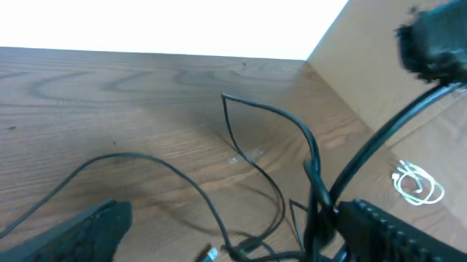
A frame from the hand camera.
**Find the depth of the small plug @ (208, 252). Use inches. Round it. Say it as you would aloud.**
twelve inches

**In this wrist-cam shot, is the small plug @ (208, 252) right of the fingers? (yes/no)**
no

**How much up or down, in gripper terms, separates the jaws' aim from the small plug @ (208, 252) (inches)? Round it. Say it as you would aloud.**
eight inches down

